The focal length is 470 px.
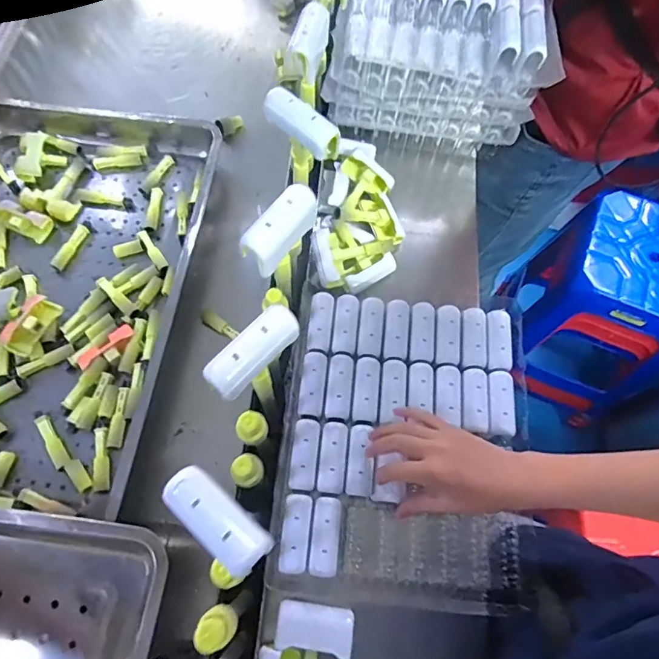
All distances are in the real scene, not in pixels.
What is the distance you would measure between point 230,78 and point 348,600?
2.701ft

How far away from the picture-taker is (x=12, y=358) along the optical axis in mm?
599

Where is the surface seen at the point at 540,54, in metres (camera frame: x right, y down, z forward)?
(0.262, -0.342, 0.584)

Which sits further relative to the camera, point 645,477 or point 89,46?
point 89,46

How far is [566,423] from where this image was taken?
144.2cm

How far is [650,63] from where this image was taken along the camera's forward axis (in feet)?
1.968

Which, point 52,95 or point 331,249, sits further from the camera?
point 52,95

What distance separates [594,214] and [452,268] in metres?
0.534

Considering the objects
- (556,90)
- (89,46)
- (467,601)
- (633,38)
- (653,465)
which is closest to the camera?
(653,465)

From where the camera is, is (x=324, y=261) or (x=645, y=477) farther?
(x=324, y=261)

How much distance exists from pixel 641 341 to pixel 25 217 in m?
1.128

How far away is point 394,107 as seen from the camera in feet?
2.251

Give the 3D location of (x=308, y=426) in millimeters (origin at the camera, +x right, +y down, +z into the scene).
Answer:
(-24, 112, 550)

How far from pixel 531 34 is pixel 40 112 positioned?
0.713m

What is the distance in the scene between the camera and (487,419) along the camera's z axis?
1.802ft

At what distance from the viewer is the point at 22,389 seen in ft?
1.939

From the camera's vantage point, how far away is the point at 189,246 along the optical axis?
2.014 feet

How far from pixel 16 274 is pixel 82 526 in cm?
36.8

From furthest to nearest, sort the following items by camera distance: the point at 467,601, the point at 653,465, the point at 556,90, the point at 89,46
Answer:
the point at 89,46
the point at 556,90
the point at 467,601
the point at 653,465

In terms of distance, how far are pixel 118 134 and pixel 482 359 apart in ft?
2.116

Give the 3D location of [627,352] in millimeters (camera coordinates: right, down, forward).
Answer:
(652, 51, 1038)

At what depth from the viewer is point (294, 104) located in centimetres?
42.4

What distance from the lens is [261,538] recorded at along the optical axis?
1.002ft
